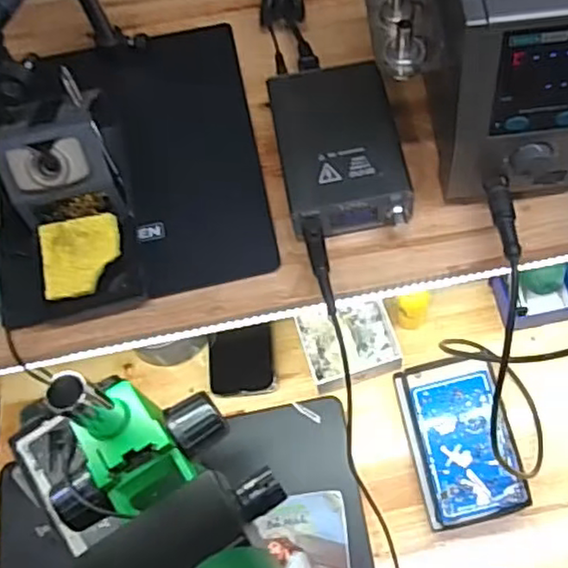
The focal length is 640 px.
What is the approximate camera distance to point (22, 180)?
0.450m

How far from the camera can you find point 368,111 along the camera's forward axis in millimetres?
473

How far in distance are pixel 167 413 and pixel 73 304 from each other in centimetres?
14.7

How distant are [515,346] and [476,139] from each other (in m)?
0.397

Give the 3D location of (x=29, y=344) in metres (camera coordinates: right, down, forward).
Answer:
(-0.173, 0.044, 0.474)

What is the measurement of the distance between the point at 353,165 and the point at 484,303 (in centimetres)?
37.2

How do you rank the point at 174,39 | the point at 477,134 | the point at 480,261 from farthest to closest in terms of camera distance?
the point at 174,39 → the point at 480,261 → the point at 477,134

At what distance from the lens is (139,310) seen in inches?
18.68

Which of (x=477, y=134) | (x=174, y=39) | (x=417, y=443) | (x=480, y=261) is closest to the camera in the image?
(x=477, y=134)

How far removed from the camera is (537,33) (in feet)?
1.105

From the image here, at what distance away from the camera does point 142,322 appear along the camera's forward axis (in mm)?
472

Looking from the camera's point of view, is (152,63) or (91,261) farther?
(152,63)

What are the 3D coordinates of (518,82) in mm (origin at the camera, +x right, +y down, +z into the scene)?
(139, -118, 367)

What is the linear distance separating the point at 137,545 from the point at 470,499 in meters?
0.357

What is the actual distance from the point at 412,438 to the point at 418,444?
10mm

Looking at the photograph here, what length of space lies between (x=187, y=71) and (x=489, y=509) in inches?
20.19

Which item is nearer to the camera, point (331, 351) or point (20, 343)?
point (20, 343)

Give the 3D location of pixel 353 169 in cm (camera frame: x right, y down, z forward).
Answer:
(5.1, -8.0, 45.1)

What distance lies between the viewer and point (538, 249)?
1.499 ft

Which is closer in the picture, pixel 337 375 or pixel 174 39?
pixel 174 39

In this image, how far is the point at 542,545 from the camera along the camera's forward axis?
626 mm

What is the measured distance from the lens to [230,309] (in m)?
0.458

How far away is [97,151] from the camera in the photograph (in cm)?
45.9
